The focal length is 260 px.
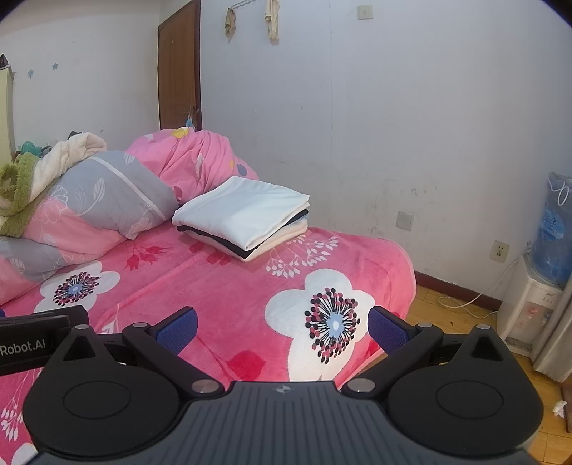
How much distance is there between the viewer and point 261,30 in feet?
4.291

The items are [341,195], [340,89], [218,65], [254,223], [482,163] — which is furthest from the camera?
[218,65]

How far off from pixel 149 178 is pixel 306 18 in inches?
50.43

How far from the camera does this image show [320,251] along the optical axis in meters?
0.606

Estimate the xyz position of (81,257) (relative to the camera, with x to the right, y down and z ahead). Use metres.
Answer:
(-0.526, 0.033, 0.548)

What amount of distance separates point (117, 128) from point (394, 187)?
2.608m

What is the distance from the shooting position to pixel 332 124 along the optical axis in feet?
4.291

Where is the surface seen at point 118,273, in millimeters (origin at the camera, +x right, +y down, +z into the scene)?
(-396, 68, 549)

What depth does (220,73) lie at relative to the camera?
1.686 metres

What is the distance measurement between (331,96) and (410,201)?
684 millimetres

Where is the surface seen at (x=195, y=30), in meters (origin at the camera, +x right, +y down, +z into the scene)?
(-0.759, -1.839, 1.644)

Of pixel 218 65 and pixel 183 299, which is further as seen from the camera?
pixel 218 65

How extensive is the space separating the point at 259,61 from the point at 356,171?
3.178 feet

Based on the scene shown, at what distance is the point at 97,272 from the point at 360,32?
1482 millimetres

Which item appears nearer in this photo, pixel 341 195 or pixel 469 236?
pixel 469 236

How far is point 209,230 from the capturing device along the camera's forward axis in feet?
1.870

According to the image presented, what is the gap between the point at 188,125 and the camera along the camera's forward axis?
203.1 cm

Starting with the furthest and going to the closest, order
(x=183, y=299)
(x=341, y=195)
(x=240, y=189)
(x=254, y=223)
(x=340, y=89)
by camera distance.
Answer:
(x=341, y=195) > (x=340, y=89) > (x=240, y=189) > (x=254, y=223) > (x=183, y=299)

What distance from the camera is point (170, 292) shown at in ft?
1.589

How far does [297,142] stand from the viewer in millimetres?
1503

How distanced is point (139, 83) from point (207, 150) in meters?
2.318

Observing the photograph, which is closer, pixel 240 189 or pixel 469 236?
pixel 240 189

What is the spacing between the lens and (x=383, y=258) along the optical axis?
0.588 meters
